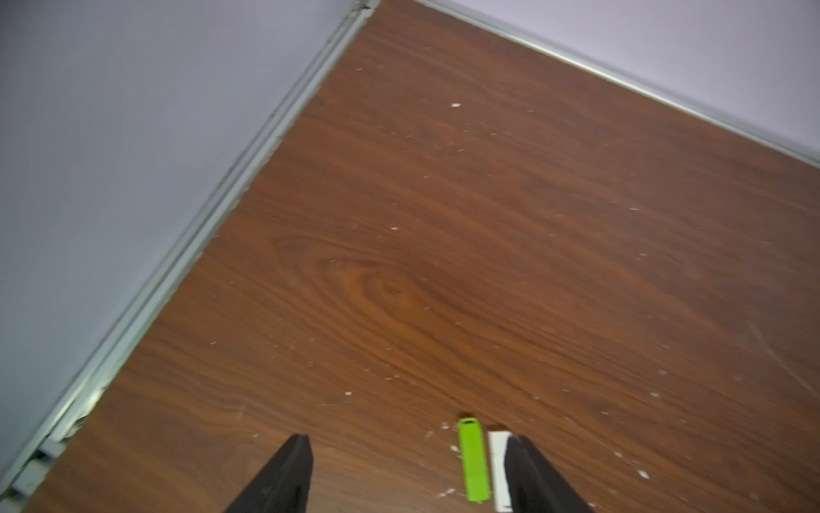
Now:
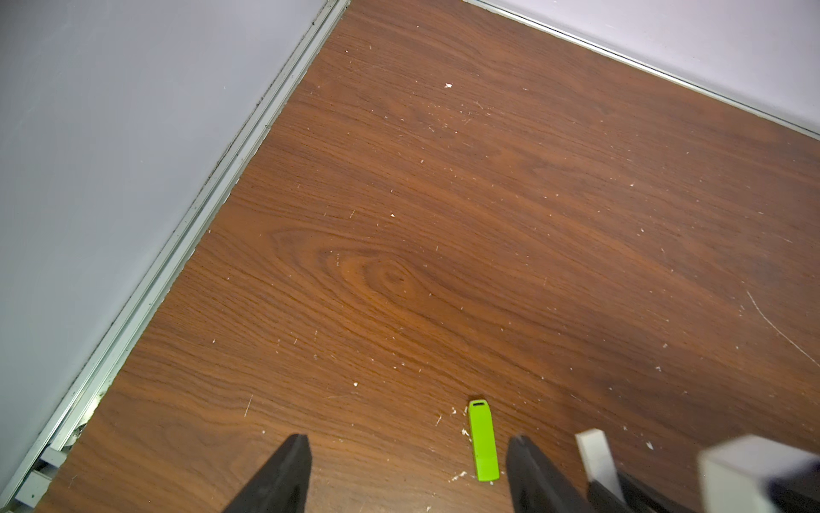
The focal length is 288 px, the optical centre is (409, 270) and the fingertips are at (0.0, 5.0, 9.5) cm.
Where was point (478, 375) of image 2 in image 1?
[470, 392]
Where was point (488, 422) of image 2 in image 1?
[478, 440]
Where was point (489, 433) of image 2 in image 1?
[479, 451]
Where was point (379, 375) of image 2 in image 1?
[372, 385]
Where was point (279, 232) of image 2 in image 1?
[283, 240]
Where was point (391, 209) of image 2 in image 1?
[393, 222]
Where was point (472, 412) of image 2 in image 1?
[462, 429]
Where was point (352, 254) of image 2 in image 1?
[352, 264]
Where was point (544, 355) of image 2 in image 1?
[538, 374]
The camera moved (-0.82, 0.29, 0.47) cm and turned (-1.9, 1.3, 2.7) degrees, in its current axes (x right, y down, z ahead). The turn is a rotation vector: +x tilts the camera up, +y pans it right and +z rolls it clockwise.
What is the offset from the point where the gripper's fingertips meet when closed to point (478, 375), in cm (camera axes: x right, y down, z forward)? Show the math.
In image 1: (470, 392)
Lens distortion: small
With the camera's turn undone = (470, 392) rotated by (1.9, -1.3, -2.7) degrees = (468, 378)
Shift in x = 468 - 478 = -10 px
Pixels from centre = 468 - 409 = 59 px
Depth = (focal length × move right - pixels from centre × move ahead) / shift = (288 × (-0.82) - 59 × 0.47) / (-10) = (-236.16 - 27.73) / (-10) = -263.89 / (-10) = 26.4 cm
Right of the camera ≈ 6.3 cm
Down from the camera ≈ 9.0 cm
From the fingertips = (right, down, depth) - fingertips = (6.3, 9.0, 26.4) - (0.0, 5.0, 9.5) = (6.3, 4.0, 16.9) cm
If I closed now, would that point be between the fingertips? no
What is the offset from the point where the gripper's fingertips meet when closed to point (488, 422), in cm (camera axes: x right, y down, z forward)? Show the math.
In image 1: (478, 440)
Lens distortion: small, but non-square pixels can throw off triangulation
Depth ≈ 24.4 cm
Right of the camera ≈ 6.7 cm
Down from the camera ≈ 12.0 cm
From the fingertips = (right, down, depth) - fingertips = (6.7, 12.0, 24.4) - (0.0, 5.0, 9.5) = (6.7, 7.0, 14.9) cm
If I closed now, would that point be between the fingertips? no
